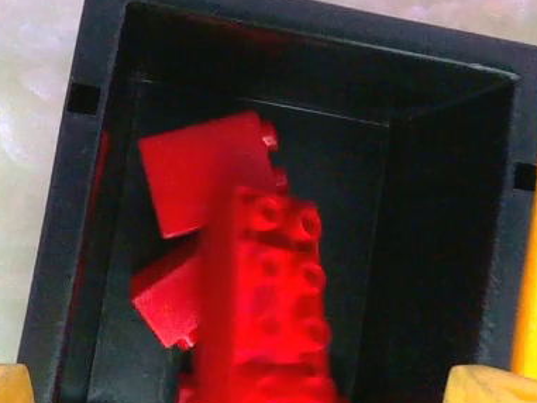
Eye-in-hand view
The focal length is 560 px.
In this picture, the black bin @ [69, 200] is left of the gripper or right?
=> Left
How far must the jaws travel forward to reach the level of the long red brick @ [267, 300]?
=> 5.5 centimetres
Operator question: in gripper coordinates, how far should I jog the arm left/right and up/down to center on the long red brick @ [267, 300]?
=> Right by 0.8 centimetres, down by 3.4 centimetres
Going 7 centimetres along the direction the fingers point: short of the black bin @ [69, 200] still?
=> No
